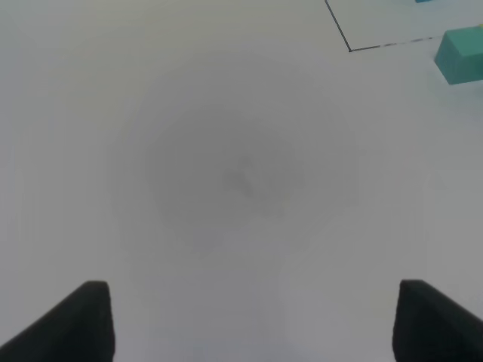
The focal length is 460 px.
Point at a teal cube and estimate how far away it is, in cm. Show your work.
Pixel: (461, 54)
Endpoints: (458, 29), (458, 83)
Size in the image = 83 - 29 = 54 px
Physical size ~ 5.6 cm
Depth = focal length * physical size / size in the image = 460 * 5.6 / 54 = 47.7 cm
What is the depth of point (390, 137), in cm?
44.4
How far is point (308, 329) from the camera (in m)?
0.343
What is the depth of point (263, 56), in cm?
52.0
